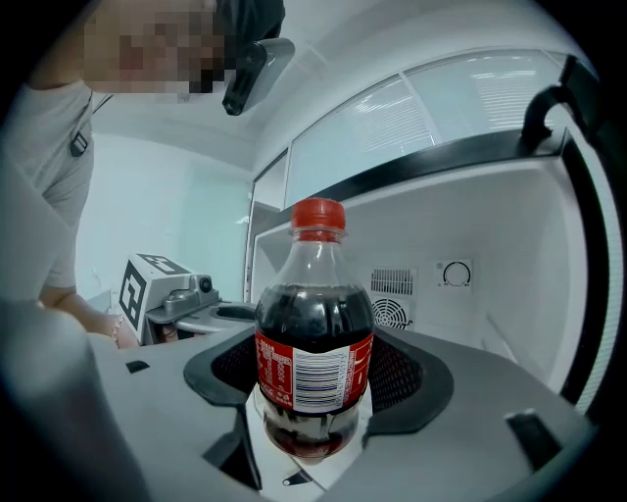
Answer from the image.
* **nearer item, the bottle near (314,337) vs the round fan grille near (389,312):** bottle
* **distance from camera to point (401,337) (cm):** 7.0
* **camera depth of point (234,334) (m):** 0.076
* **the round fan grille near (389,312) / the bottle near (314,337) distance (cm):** 25.3
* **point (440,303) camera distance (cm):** 19.4
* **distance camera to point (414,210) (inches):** 3.9
